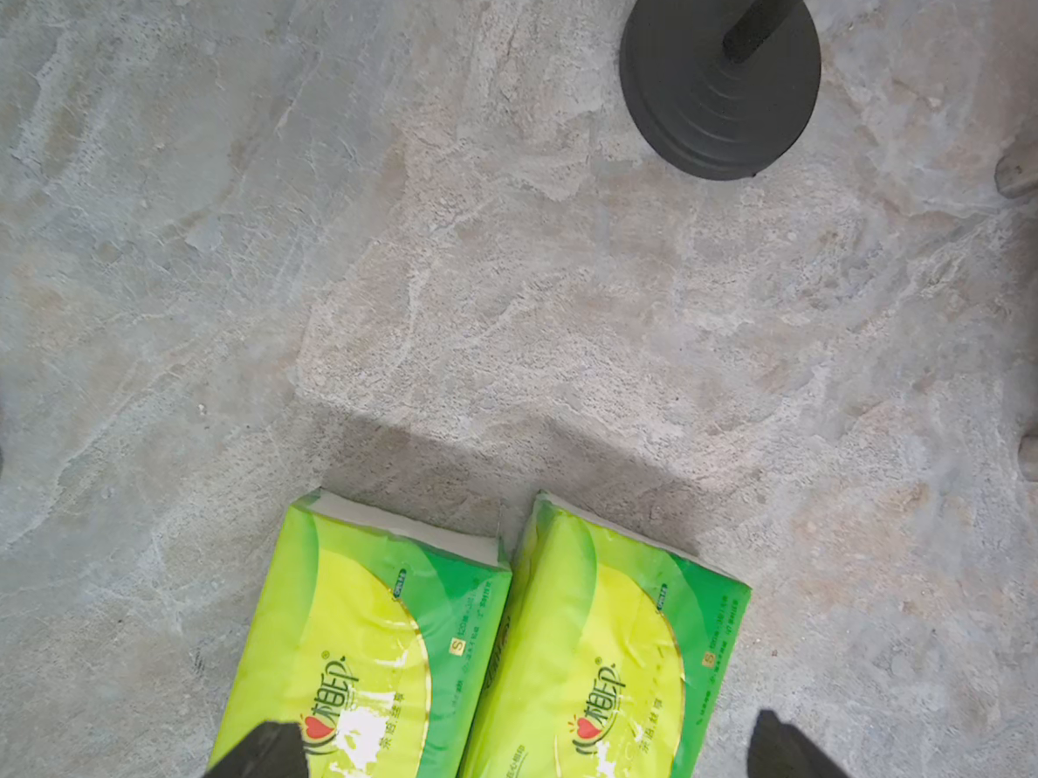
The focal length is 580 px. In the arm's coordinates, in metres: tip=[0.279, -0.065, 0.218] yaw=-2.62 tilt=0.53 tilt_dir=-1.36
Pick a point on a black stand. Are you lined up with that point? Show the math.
Black stand: pixel (719, 78)
Spot straight below the gripper: (467, 559)
Error right in the image ≈ 0.135 m
Error up in the image ≈ 0.222 m
Image right, in the arm's axes = (cos(yaw), sin(yaw)) = (cos(-2.62), sin(-2.62)) = (-0.867, -0.498)
Image up, in the arm's axes = (-sin(yaw), cos(yaw)) = (0.498, -0.867)
Move = error right * image right + error up * image up = 0.135 * (-0.867, -0.498) + 0.222 * (0.498, -0.867) = (-0.006, -0.260) m
Target = tip + move = (0.279, -0.065) + (-0.006, -0.260) = (0.273, -0.325) m
Distance to move = sqrt((-0.006)^2 + (-0.260)^2) = 0.260 m
Lined up (within 0.02 m)? 0.260 >= 0.02, so no
